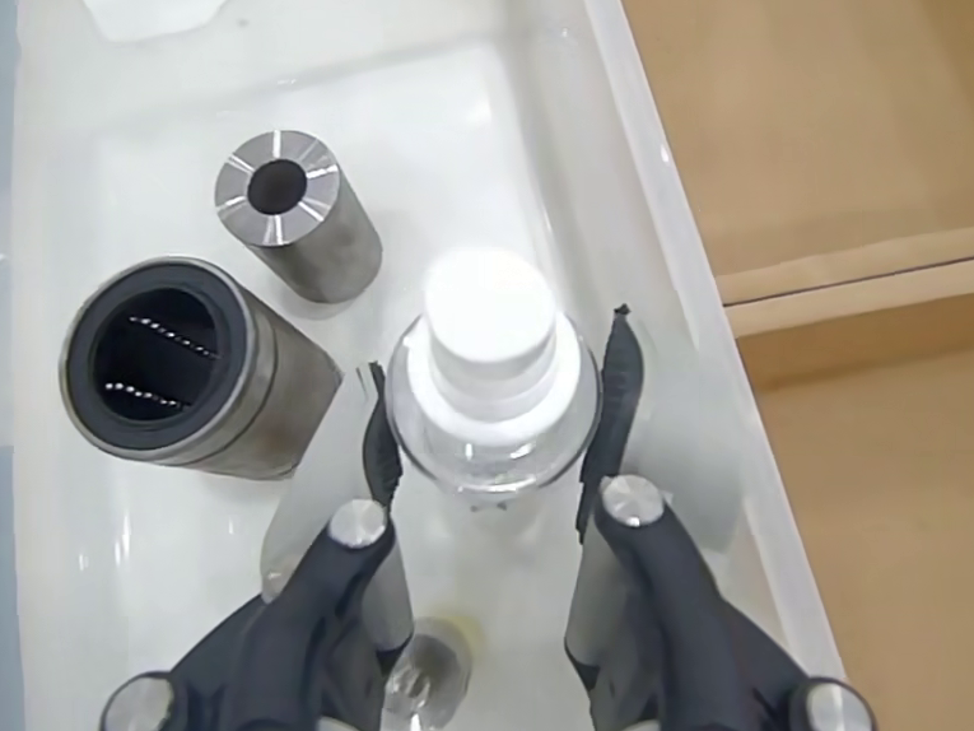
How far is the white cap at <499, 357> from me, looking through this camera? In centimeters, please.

9

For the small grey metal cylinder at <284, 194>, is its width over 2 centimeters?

yes

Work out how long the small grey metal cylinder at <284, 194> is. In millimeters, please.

58

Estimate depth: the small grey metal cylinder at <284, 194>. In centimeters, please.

18

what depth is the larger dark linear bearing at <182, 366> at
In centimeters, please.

18

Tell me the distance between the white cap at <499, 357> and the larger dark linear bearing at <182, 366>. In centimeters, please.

13

